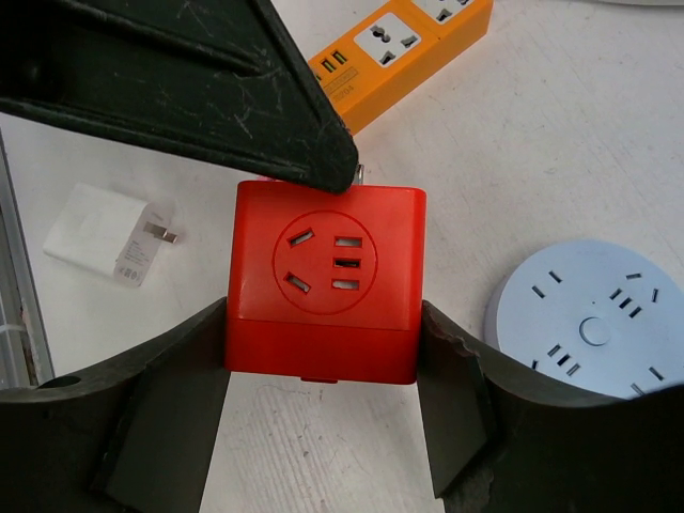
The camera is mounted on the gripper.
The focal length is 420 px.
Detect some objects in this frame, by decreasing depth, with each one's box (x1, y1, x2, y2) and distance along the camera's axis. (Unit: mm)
orange power strip: [309, 0, 493, 135]; 275 mm
white charger adapter: [43, 183, 176, 286]; 260 mm
round white power strip: [484, 240, 684, 398]; 217 mm

